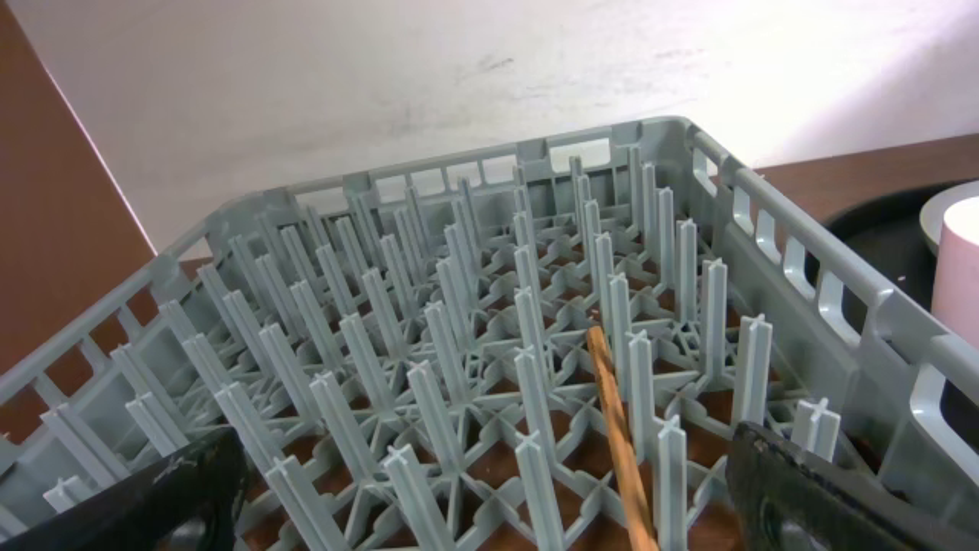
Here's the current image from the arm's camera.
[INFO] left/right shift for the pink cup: Right by 24.6 cm.
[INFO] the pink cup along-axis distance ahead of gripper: 16.3 cm.
